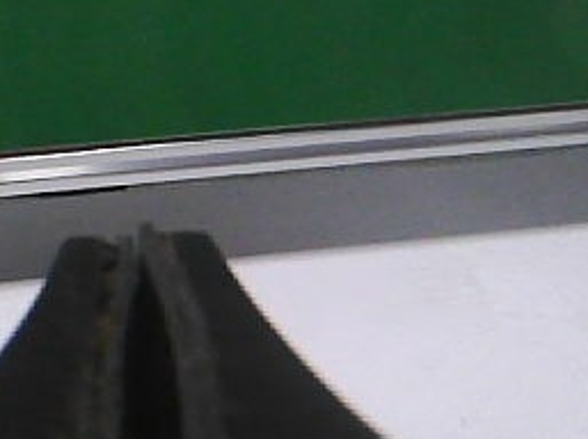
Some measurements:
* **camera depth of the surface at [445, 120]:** 0.43 metres
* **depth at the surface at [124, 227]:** 0.46 metres
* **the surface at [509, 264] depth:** 0.48 metres
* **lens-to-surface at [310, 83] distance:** 0.43 metres
